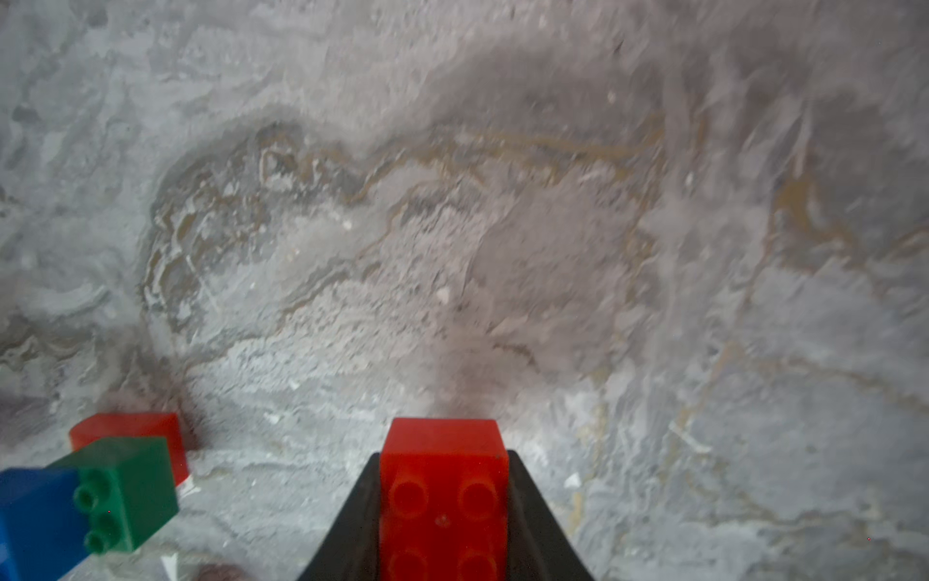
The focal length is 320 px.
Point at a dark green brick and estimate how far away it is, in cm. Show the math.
Position in the image: (127, 499)
Endpoints: (101, 439), (146, 539)
Size in the image = √((146 − 101)² + (539 − 439)²) = 110 px
Real size ≈ 4.2 cm
Depth = focal length × real size ÷ size in the image = 320 × 4.2 ÷ 110 = 12.2 cm
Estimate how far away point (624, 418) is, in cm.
12.5
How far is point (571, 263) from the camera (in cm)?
12.1
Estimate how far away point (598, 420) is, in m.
0.127
